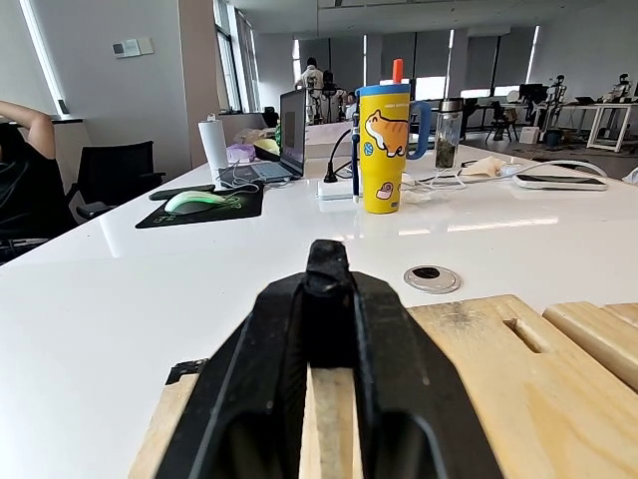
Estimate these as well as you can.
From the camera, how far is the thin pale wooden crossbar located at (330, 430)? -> 8.7 cm
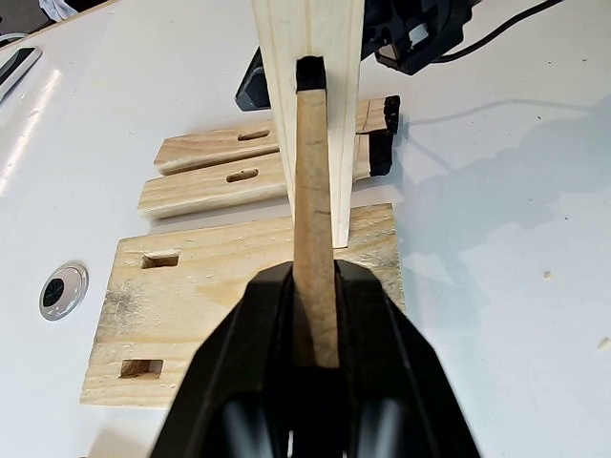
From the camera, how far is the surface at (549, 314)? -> 17.5 cm
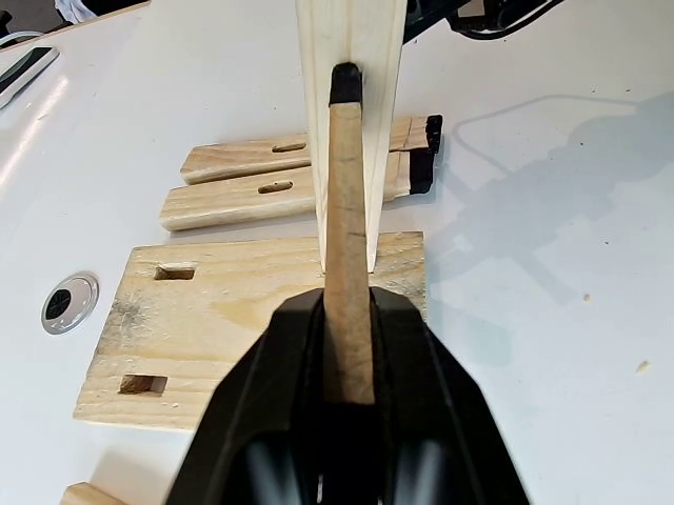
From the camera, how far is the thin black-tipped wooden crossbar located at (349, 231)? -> 8.0 cm
